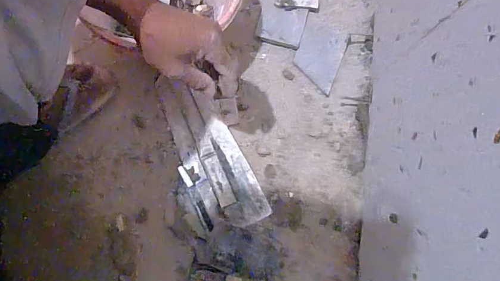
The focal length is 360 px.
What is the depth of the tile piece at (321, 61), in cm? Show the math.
Opposite edges: (336, 27), (314, 85)
Actual span ≈ 11.1 cm
Span in pixels = √((336 - 314)² + (85 - 27)²) = 62 px
Depth = focal length · actual span / span in pixels = 360 · 11.1 / 62 = 64.5 cm
